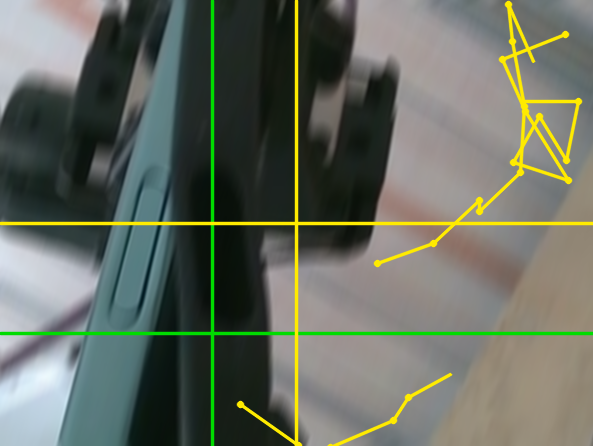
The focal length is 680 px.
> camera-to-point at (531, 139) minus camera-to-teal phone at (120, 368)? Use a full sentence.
Measured from the camera, the point at (531, 139) sits behind the teal phone at (120, 368) by 722 millimetres.
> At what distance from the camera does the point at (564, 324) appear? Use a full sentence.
From the viewpoint of this photo, the point at (564, 324) is 615 millimetres away.
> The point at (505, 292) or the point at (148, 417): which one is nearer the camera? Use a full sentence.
Between the point at (505, 292) and the point at (148, 417), the lens is nearest to the point at (148, 417).
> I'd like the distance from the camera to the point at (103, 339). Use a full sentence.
From where the picture was taken, the point at (103, 339) is about 82 millimetres away.
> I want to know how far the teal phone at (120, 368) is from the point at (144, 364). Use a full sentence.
In the real scene, the teal phone at (120, 368) and the point at (144, 364) are separated by 3 millimetres, point to point.
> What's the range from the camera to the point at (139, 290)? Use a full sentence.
The camera is separated from the point at (139, 290) by 83 millimetres.
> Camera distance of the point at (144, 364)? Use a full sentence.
Looking through the camera, the point at (144, 364) is about 81 millimetres away.
